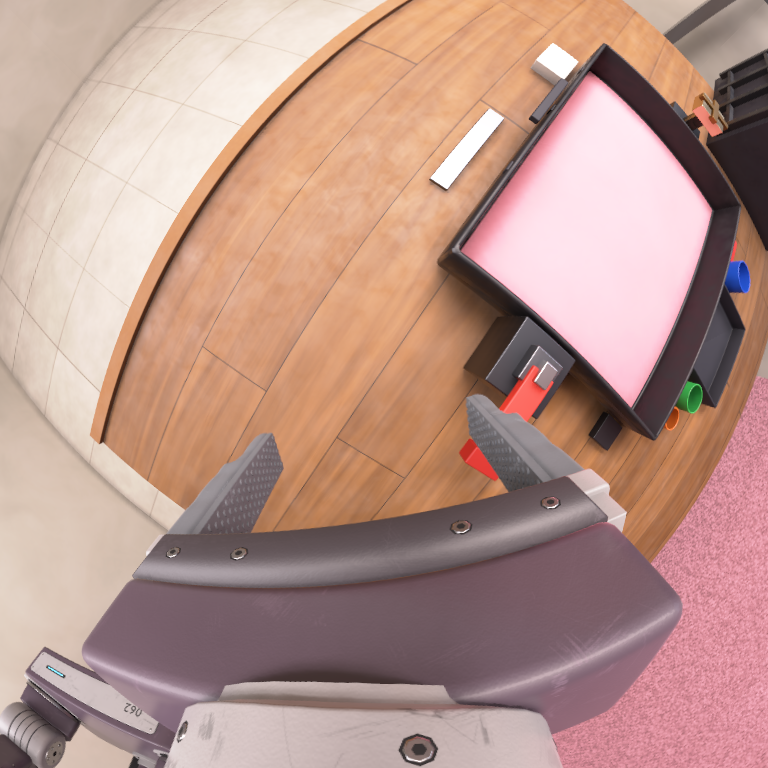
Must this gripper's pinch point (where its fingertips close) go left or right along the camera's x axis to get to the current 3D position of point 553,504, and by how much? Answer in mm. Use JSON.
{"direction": "right", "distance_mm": 44}

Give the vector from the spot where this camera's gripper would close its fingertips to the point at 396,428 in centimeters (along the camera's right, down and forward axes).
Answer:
(2.5, 3.4, 28.3)

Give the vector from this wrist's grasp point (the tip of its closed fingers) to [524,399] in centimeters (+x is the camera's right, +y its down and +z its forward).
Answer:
(16.2, -1.2, 15.7)

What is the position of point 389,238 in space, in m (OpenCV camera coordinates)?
(0.007, -0.196, 0.415)

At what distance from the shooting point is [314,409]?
45.6 centimetres

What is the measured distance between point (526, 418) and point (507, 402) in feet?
0.099

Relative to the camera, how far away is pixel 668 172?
0.383 m

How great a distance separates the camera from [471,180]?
40.2 cm

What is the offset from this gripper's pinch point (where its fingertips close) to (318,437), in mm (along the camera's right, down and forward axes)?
(-87, 48, 281)

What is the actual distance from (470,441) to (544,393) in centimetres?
10.0

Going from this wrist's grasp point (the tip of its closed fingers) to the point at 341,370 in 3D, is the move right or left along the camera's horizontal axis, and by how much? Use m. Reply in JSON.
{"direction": "left", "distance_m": 0.051}

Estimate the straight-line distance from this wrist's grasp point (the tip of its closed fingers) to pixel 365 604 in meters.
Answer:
0.137

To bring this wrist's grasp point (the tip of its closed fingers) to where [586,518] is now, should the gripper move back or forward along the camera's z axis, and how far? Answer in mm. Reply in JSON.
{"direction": "back", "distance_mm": 129}

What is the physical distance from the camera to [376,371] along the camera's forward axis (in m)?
0.449

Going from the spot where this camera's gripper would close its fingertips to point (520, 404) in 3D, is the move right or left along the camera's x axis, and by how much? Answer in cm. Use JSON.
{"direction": "right", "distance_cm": 15.7}

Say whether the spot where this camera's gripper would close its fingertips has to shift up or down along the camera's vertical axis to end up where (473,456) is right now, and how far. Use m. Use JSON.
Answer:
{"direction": "down", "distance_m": 0.049}

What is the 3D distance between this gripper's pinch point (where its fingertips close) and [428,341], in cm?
28.3

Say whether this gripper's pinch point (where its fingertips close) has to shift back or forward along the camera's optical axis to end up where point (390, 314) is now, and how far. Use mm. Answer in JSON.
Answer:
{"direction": "forward", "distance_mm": 252}

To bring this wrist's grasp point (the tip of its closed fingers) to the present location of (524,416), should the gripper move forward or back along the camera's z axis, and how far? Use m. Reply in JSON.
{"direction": "forward", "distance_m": 0.161}

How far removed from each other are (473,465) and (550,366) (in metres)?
0.137
